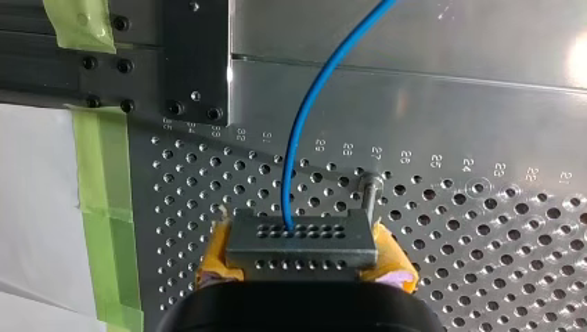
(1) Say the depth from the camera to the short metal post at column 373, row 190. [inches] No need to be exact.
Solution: It's 11 in away.
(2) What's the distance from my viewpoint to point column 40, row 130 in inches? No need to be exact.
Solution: Looks like 14 in.
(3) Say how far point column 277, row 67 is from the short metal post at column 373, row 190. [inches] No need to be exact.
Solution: Estimated: 4 in.
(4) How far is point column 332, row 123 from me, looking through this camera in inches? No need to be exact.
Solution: Depth: 11 in.
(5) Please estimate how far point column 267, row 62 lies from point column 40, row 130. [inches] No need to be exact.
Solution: Straight line: 8 in.
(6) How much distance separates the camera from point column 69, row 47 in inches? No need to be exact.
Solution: That's 12 in.
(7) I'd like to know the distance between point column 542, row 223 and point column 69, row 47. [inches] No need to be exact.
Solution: I'd say 14 in.
